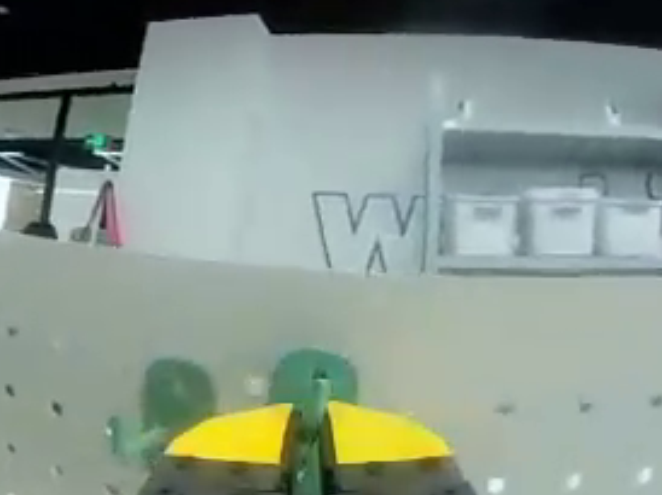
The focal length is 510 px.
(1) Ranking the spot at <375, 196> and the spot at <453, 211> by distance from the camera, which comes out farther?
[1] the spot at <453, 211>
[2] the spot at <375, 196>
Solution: 2
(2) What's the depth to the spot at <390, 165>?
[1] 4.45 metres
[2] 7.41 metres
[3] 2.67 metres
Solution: 3
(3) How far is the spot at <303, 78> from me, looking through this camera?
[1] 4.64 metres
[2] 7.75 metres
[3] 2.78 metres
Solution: 3
